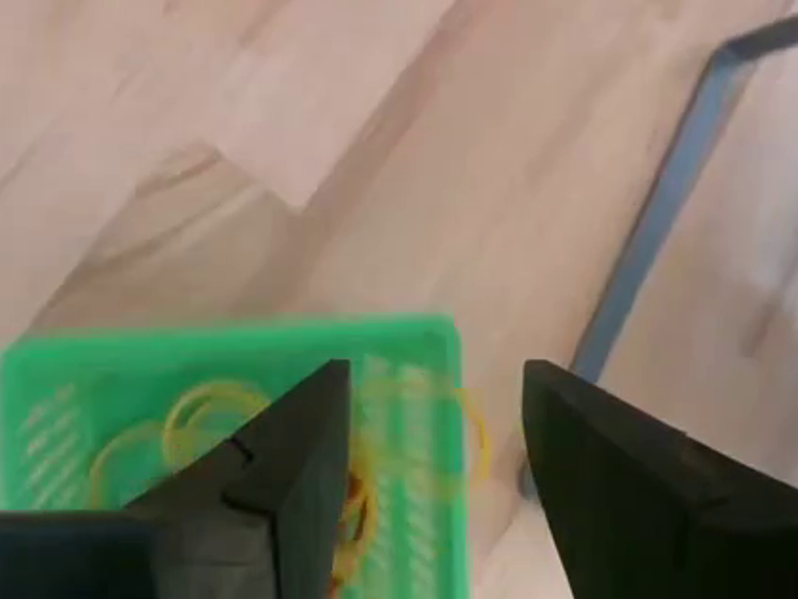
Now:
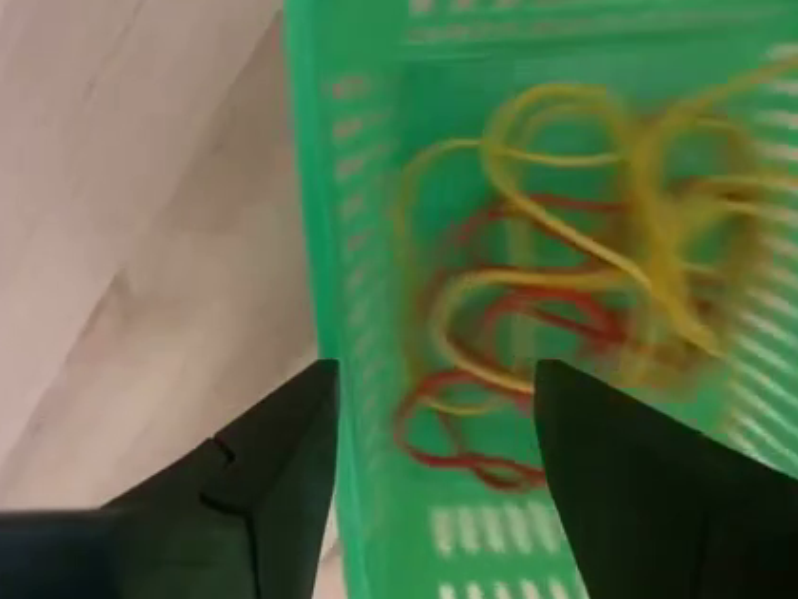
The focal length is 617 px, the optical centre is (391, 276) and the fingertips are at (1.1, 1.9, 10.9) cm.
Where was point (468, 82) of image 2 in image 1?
[151, 385]
